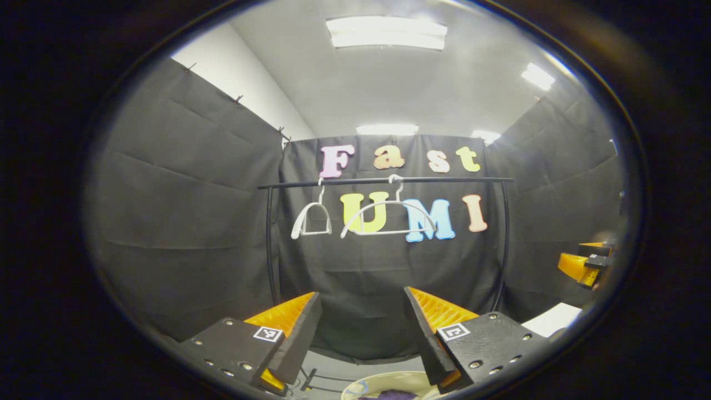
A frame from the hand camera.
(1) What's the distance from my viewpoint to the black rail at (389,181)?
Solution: 0.58 meters
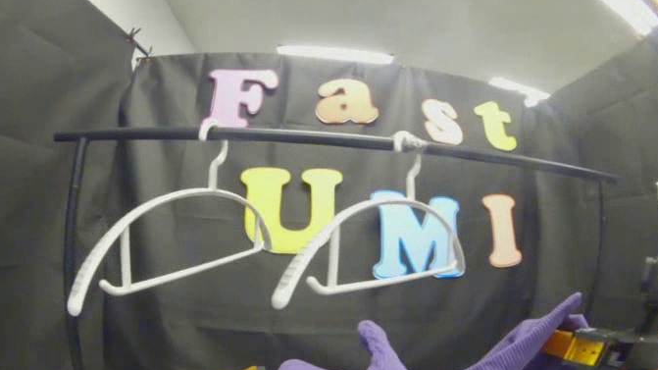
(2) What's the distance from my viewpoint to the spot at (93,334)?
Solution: 0.73 meters
